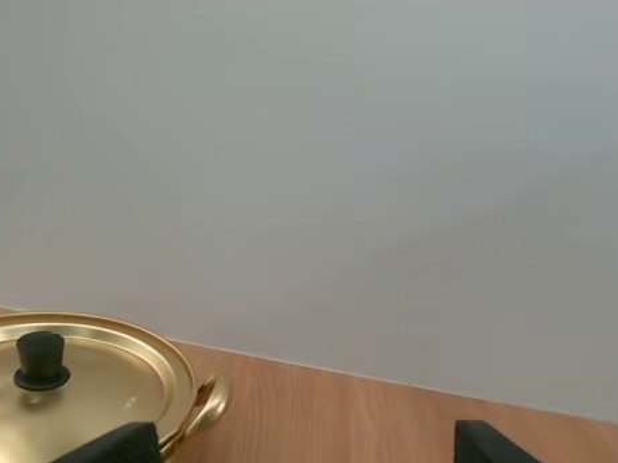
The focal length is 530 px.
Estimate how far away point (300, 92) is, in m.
0.411
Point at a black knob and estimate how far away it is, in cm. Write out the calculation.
Pixel: (42, 362)
Edges: (41, 331), (41, 390)
Size in the image = 390 - 331 = 59 px
True size ≈ 3.0 cm
Depth = focal length * true size / size in the image = 530 * 3.0 / 59 = 26.9 cm
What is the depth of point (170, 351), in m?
0.325
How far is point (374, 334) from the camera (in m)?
0.505
